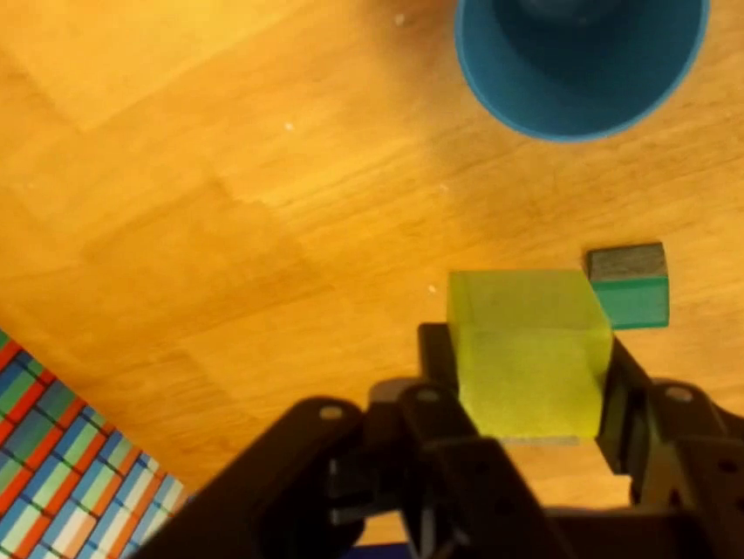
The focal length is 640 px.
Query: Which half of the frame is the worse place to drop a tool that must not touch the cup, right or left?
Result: right
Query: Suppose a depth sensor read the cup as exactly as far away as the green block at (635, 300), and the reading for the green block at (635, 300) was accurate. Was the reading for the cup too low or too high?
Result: too high
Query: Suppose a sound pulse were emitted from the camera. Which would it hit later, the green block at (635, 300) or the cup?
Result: the green block
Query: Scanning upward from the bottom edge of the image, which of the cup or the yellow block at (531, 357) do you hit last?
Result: the cup
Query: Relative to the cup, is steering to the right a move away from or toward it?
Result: toward
